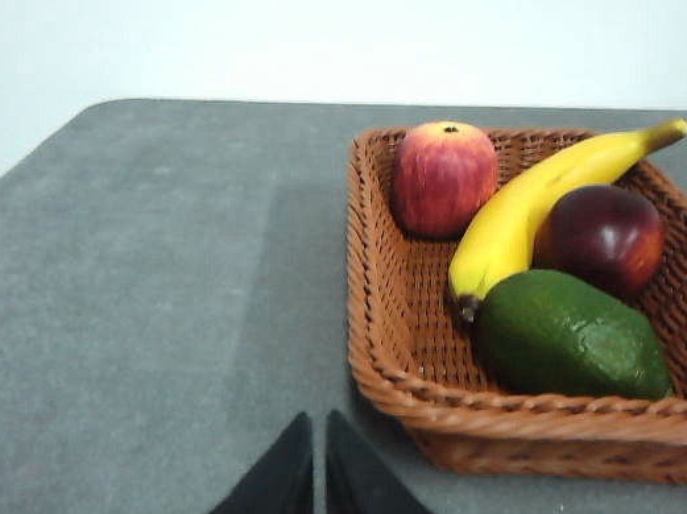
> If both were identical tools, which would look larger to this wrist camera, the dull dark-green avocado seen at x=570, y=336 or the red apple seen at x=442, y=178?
the dull dark-green avocado
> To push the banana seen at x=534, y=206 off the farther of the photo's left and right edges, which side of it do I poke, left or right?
right
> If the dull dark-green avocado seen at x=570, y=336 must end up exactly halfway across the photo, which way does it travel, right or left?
left
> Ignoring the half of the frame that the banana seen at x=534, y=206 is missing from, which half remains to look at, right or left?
right
